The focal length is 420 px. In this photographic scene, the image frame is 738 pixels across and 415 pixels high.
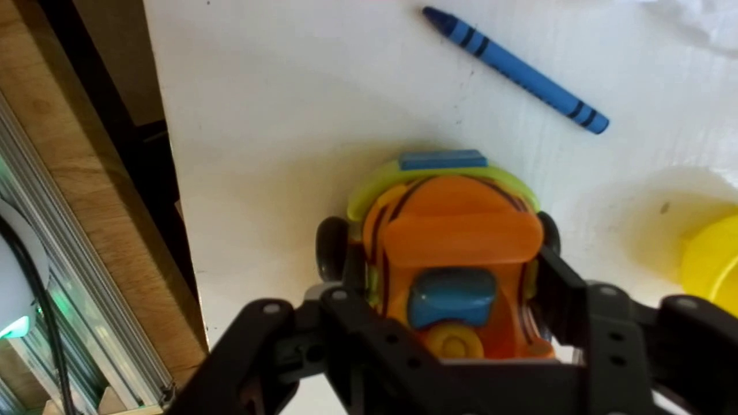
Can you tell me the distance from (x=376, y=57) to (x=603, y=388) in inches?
5.16

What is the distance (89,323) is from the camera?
413mm

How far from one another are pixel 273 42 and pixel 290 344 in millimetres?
111

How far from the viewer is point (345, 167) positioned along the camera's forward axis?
180 mm

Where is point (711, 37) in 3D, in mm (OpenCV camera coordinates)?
(126, -64, 158)

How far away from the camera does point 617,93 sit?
167 millimetres

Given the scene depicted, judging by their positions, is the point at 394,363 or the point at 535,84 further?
the point at 535,84

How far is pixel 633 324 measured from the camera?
0.10 metres

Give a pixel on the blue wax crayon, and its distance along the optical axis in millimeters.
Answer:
(513, 74), 159 millimeters

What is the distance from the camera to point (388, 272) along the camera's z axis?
14.8 centimetres

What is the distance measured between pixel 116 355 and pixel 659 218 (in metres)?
0.47

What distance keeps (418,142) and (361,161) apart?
1.00 inches

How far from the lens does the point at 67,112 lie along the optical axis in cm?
36.2

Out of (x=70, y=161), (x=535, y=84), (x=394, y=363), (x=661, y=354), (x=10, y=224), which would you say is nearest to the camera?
(x=394, y=363)

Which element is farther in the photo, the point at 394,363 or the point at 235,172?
the point at 235,172

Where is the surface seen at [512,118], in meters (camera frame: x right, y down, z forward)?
(0.057, -0.037, 0.171)

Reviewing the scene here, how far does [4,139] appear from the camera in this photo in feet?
1.15

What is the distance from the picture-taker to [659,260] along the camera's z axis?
197 mm
